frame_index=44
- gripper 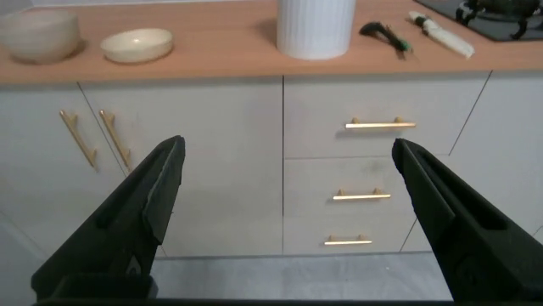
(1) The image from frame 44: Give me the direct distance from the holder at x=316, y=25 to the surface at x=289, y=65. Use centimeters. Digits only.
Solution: 7.7
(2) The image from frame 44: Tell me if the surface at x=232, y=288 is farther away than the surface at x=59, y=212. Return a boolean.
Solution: true
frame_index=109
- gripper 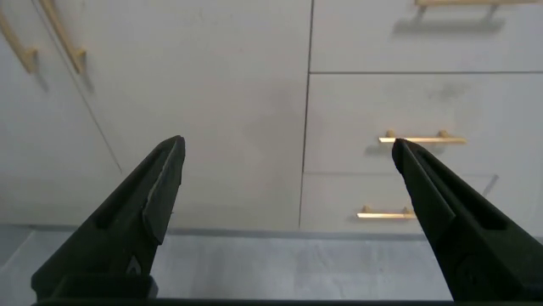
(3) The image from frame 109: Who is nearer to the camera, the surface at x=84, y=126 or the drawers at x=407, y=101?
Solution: drawers at x=407, y=101
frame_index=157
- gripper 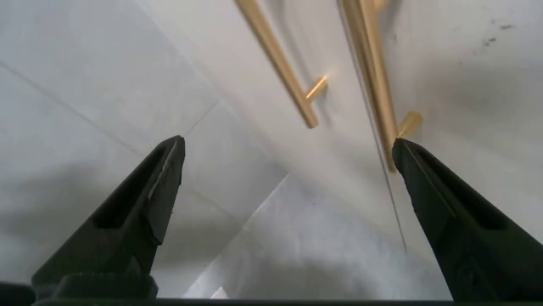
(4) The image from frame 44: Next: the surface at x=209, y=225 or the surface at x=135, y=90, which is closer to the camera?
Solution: surface at x=135, y=90
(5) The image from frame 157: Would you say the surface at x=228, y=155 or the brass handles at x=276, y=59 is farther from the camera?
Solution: surface at x=228, y=155
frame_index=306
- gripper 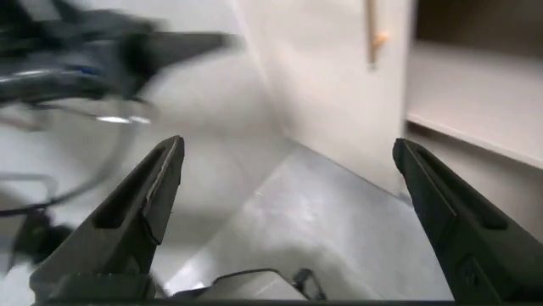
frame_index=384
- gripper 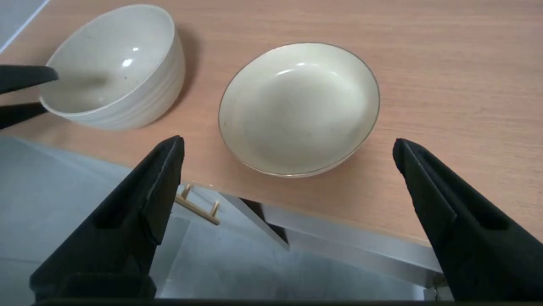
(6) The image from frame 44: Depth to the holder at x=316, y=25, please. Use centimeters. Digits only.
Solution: 45.8
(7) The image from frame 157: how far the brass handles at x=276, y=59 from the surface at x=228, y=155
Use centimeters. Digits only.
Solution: 54.1
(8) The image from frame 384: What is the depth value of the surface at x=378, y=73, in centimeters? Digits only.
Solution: 30.1
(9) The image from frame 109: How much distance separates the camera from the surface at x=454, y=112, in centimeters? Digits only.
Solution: 46.4
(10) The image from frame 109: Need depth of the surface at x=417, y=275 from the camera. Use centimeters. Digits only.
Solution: 71.0
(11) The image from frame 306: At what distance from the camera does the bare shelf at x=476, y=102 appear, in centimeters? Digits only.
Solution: 50.9
